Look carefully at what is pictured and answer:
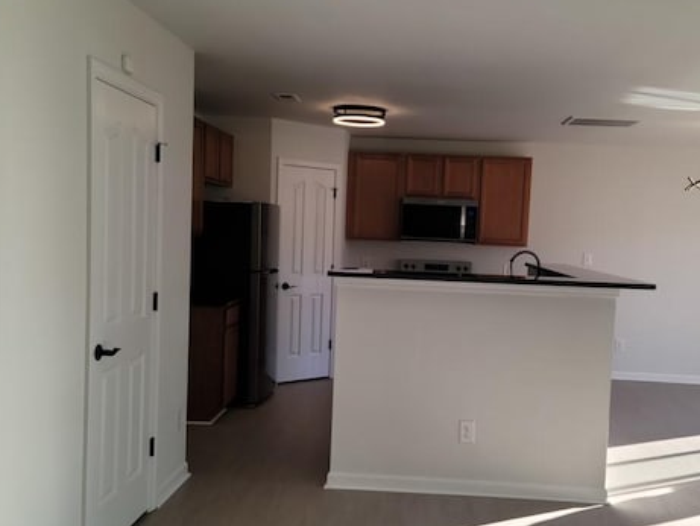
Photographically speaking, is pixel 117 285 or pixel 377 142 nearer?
pixel 117 285

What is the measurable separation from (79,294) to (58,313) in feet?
0.54

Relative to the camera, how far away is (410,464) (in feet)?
12.0

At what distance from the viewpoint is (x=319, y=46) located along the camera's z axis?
342 centimetres

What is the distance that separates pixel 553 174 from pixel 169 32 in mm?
4386

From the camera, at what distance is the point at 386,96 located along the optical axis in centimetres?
461

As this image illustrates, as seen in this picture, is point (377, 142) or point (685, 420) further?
point (377, 142)

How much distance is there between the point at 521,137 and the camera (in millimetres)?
6256

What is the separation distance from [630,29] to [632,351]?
14.6ft

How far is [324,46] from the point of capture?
3.42m

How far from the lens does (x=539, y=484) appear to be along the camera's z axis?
141 inches

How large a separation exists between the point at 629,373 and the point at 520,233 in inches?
71.7

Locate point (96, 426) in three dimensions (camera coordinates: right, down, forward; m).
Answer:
(-1.00, 0.64, 2.68)

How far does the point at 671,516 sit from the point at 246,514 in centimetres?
218

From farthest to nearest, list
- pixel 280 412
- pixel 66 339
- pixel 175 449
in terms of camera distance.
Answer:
1. pixel 280 412
2. pixel 175 449
3. pixel 66 339

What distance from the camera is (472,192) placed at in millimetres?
6447

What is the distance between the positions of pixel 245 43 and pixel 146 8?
1.97 ft

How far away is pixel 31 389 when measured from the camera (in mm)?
2205

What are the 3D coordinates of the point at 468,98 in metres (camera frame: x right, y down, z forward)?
(0.79, -1.09, 4.50)

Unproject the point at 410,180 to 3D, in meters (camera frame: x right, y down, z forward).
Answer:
(0.59, -0.79, 6.49)

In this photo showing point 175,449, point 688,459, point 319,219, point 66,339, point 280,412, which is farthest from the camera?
point 319,219

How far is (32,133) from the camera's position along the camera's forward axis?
219 centimetres

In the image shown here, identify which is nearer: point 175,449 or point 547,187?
point 175,449
